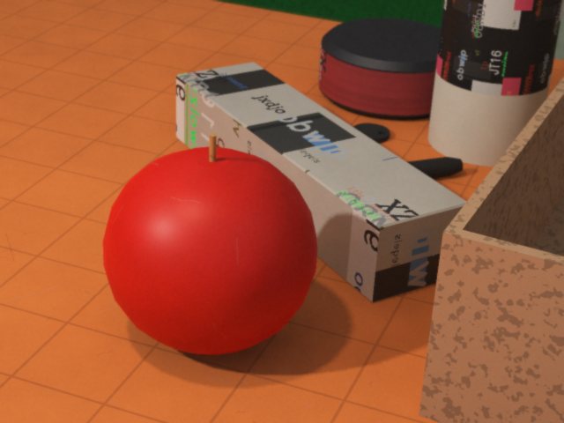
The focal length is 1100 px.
Distance of the box at x=333, y=173 from the lens? (Unit: millimetres) No need to be exact.
about 479 mm

Between the spot at x=540, y=70 and the spot at x=149, y=311, which is further from where the shot was taken?
the spot at x=540, y=70

Quick one: depth of the can at x=380, y=67? (Unit: millimetres) No need to be exact.
about 609 mm

When you look at this photo, can you tell me which of the two, the spot at x=458, y=190 or the spot at x=118, y=274, is positioned farther away from the camera that took it?
the spot at x=458, y=190

Work out how far the spot at x=255, y=145 is from the camera's viewpoint. (Unit: millimetres) No need to be exact.
about 515 mm

Find the difference in distance from the camera, the spot at x=559, y=50 versus the spot at x=280, y=135. (Unit: millimetres) No need to be exact.
about 2145 mm

